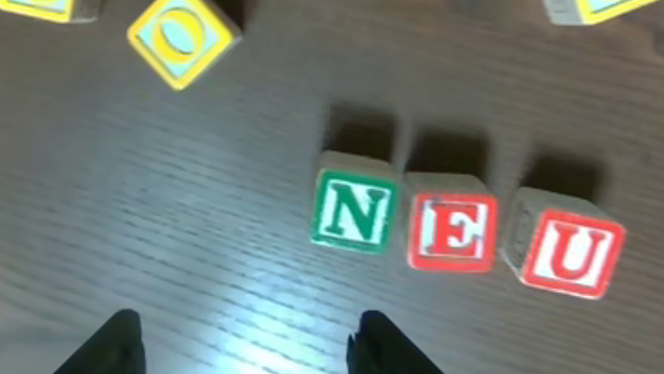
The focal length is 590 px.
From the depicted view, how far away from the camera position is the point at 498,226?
262mm

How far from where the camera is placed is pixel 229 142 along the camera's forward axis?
24.8cm

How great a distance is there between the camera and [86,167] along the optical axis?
249mm

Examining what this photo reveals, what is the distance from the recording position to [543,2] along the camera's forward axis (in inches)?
9.30

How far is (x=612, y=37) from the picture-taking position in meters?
0.241

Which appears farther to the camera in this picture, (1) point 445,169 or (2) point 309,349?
(2) point 309,349

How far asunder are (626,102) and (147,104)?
0.633 ft

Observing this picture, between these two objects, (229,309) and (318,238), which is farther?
(229,309)

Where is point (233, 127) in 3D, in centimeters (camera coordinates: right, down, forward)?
(-4.2, -2.5, 24.6)

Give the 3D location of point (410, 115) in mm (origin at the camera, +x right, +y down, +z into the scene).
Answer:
(31, -30, 247)

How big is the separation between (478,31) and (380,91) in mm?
44

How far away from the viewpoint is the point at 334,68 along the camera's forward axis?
0.789 feet

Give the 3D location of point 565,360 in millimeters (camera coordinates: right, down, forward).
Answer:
(99, 74, 280)

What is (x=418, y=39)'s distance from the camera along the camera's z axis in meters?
0.238

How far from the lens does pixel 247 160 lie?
0.821ft

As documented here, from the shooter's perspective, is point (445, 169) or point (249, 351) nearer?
point (445, 169)

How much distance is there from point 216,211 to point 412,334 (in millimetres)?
103

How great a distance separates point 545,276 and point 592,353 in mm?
66

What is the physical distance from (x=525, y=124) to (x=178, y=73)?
140 millimetres

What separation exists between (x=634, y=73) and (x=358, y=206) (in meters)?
0.121

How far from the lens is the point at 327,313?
0.271m
